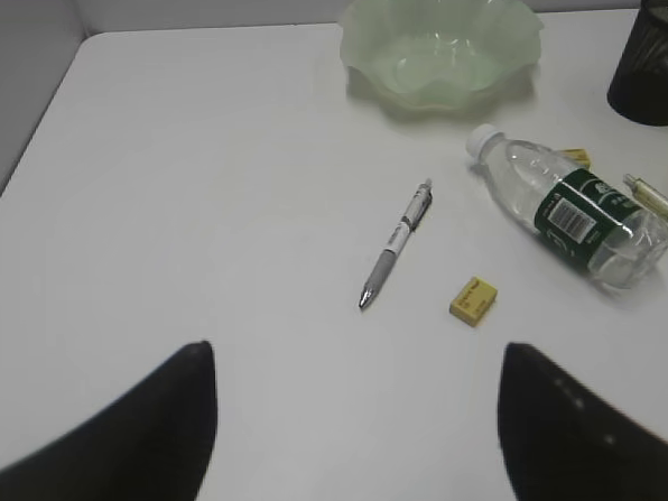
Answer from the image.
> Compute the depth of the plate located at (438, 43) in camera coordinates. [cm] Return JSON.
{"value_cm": 63.3}
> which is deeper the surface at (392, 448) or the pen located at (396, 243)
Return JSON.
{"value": "pen located at (396, 243)"}
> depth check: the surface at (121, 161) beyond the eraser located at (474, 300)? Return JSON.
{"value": true}
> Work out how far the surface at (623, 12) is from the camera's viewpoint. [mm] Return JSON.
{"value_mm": 677}
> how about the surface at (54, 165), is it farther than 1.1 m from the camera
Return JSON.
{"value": false}
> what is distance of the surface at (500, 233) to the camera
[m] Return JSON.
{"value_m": 0.454}
